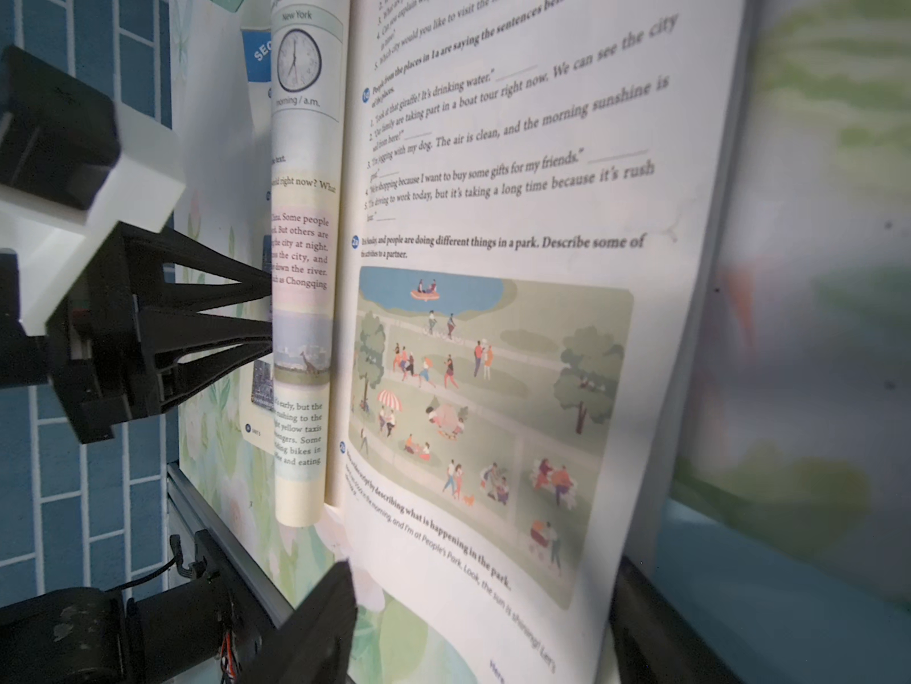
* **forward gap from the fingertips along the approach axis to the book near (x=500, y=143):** 2.8 inches
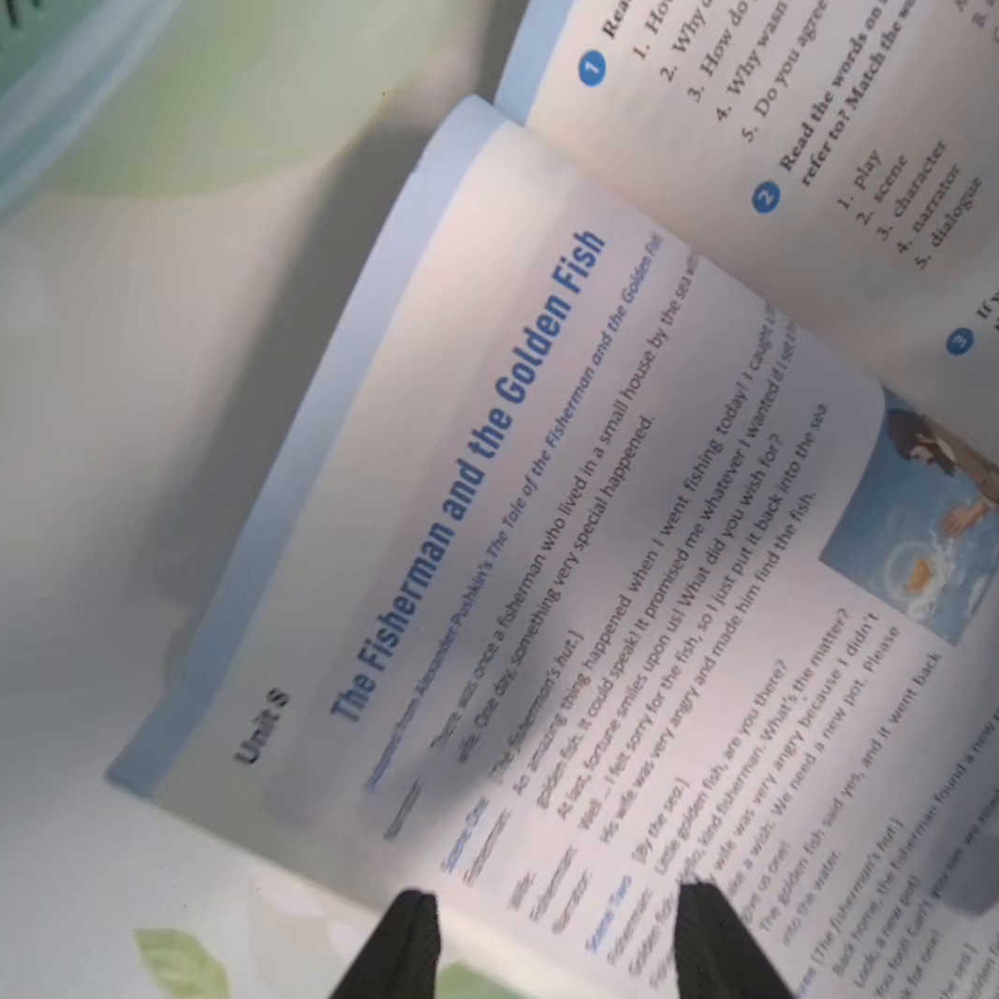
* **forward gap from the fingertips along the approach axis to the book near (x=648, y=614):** 1.7 inches
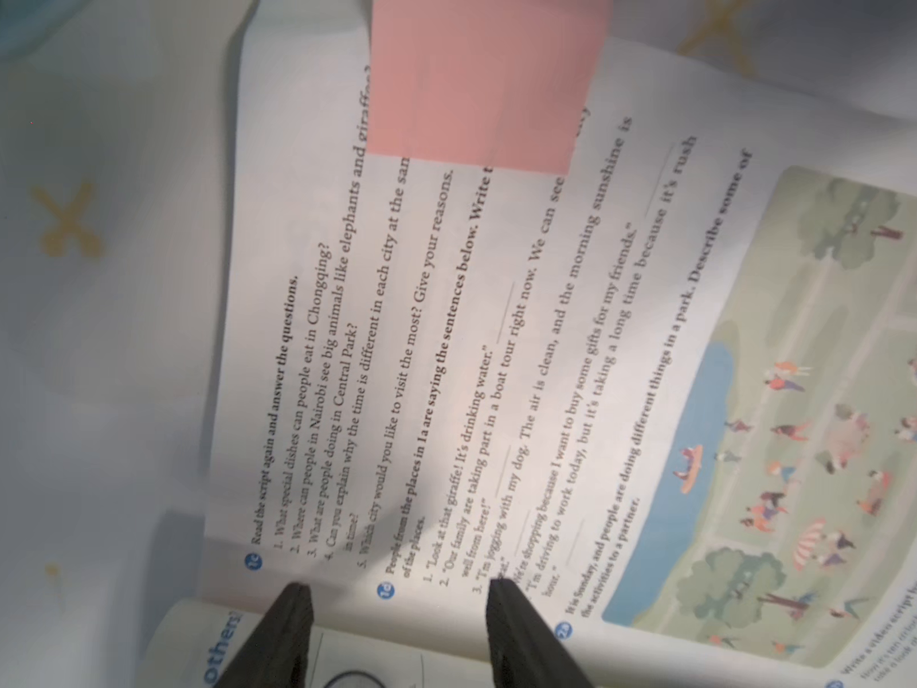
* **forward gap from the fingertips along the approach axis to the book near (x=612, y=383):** 1.4 inches
